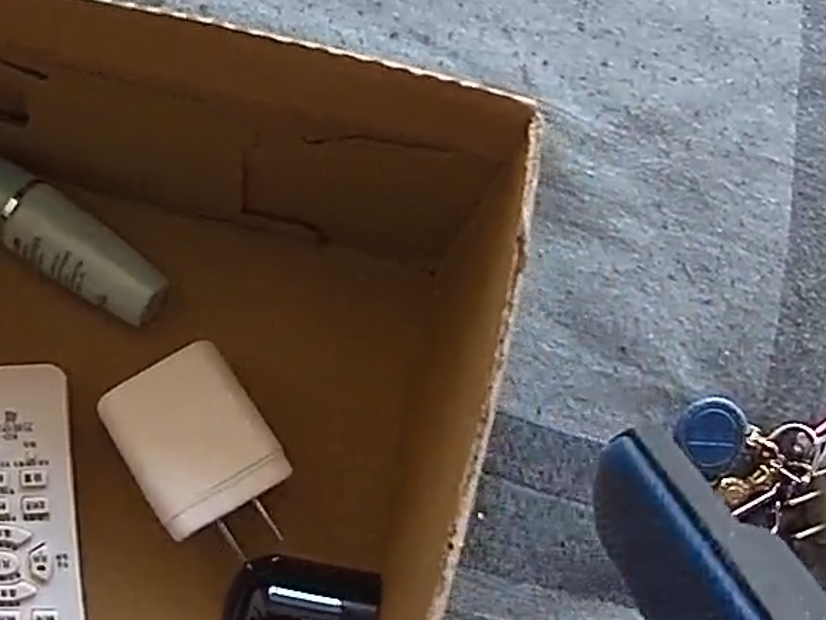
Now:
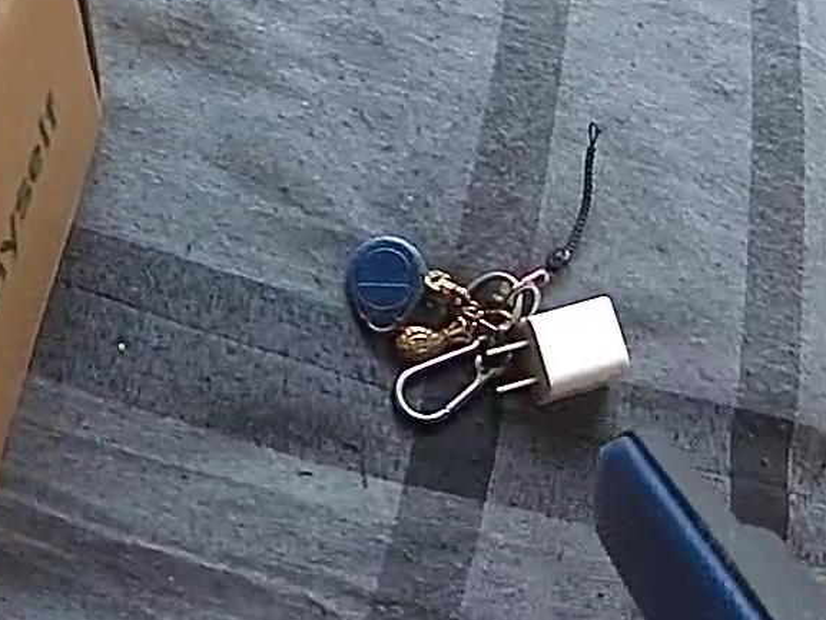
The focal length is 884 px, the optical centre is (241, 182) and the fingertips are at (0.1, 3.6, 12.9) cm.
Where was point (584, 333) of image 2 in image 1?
out of view
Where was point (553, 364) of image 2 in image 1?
out of view
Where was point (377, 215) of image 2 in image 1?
[700, 371]
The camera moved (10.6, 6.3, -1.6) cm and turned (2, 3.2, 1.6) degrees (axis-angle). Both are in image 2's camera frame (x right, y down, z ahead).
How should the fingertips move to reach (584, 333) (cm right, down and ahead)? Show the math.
Same point in image 1: out of view, so can't triangulate
Estimated depth ~ 27.0 cm
Right of the camera ~ 11.2 cm
Down from the camera ~ 5.0 cm
Offset = (right, down, depth) - fingertips = (11.2, 5.0, 27.0) - (0.1, 3.6, 12.9) = (11.1, 1.4, 14.1) cm
Would closing now pinch that exact spot? no
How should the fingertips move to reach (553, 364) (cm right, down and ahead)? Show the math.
Same point in image 1: out of view, so can't triangulate
Estimated depth ~ 26.7 cm
Right of the camera ~ 10.0 cm
Down from the camera ~ 5.9 cm
Offset = (right, down, depth) - fingertips = (10.0, 5.9, 26.7) - (0.1, 3.6, 12.9) = (9.9, 2.3, 13.8) cm
Would closing now pinch that exact spot? no
